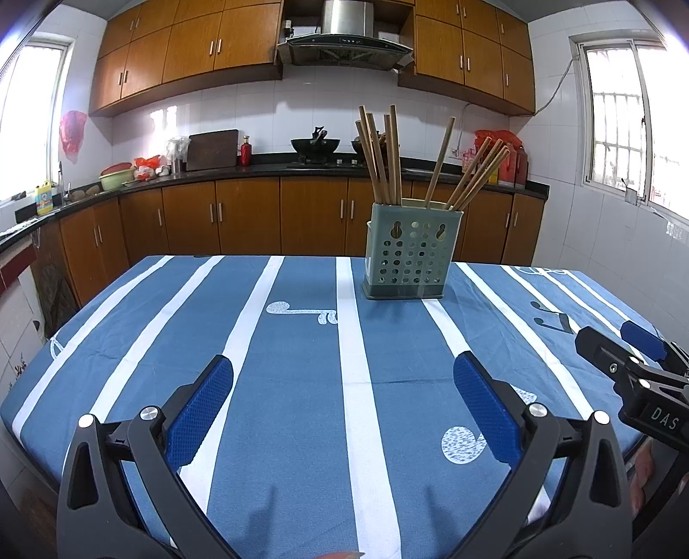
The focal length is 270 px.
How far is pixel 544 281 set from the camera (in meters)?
0.498

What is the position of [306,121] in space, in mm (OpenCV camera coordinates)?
(-272, -1170, 1705)

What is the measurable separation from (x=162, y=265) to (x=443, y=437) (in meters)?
0.561

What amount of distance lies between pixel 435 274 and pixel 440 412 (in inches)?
9.00

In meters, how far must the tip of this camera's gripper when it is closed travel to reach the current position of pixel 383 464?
0.117

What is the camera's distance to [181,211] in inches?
52.80

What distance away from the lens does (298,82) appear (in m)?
1.566

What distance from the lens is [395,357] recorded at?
0.281m

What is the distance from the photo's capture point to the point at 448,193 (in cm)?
149.5

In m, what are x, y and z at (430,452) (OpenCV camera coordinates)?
(0.071, 0.140, 0.174)

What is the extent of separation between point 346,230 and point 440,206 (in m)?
1.162

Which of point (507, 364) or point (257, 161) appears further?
point (257, 161)

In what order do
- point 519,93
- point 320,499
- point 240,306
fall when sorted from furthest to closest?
point 519,93, point 240,306, point 320,499

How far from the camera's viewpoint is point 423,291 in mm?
402

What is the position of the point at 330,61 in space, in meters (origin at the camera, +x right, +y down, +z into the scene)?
(-0.097, -1.564, 1.435)

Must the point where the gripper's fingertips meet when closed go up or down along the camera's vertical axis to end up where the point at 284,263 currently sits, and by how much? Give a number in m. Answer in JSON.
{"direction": "up", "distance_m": 0.064}

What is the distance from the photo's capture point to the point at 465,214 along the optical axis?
156.2 centimetres

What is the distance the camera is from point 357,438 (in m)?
0.188

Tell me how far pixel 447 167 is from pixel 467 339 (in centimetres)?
204.1

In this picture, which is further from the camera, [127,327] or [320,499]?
[127,327]

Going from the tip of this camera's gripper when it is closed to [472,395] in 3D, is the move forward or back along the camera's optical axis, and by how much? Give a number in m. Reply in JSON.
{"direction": "back", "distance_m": 0.043}

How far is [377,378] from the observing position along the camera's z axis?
0.829 ft

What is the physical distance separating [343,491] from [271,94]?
7.099 feet

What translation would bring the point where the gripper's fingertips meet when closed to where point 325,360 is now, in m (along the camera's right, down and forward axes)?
(-0.019, 0.052, 0.143)

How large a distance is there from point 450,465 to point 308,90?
214.7cm

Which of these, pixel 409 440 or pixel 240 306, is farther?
pixel 240 306

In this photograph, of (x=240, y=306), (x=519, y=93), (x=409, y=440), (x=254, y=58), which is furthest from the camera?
(x=519, y=93)
